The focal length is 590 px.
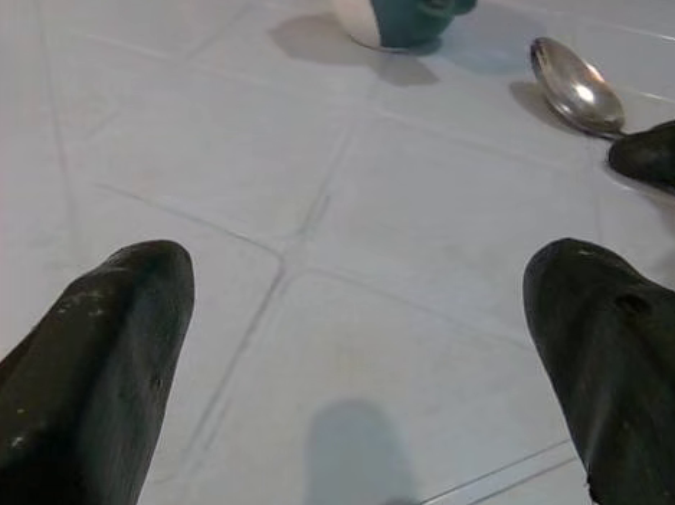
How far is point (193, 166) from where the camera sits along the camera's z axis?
0.234 metres

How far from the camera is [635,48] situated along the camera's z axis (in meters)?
0.368

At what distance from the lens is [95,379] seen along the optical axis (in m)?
0.062

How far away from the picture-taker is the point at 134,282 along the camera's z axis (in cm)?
7.8

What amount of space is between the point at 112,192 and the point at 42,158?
4.0 centimetres

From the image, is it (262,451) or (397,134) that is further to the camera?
(397,134)

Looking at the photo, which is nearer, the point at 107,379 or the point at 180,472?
the point at 107,379

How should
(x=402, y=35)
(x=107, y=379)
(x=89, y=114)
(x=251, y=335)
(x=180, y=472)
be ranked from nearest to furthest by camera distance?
1. (x=107, y=379)
2. (x=180, y=472)
3. (x=251, y=335)
4. (x=89, y=114)
5. (x=402, y=35)

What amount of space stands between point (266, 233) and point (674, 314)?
0.150m

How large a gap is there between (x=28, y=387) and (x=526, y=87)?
301 mm

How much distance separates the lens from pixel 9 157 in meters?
0.231

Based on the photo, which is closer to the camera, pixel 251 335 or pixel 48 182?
pixel 251 335

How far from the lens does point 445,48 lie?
0.340 metres

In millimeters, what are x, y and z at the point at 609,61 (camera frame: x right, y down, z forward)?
(162, -114, 348)

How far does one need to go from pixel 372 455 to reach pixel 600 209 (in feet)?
0.478

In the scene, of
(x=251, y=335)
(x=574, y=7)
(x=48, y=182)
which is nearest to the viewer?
(x=251, y=335)

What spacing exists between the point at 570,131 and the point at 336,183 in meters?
0.125

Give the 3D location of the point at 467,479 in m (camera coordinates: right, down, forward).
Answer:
(0.032, 0.056, 0.144)

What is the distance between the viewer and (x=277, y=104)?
0.276m

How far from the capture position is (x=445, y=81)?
30.8 cm

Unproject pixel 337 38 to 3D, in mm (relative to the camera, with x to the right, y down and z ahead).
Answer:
(0, -126, 340)

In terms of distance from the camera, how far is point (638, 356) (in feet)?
0.229
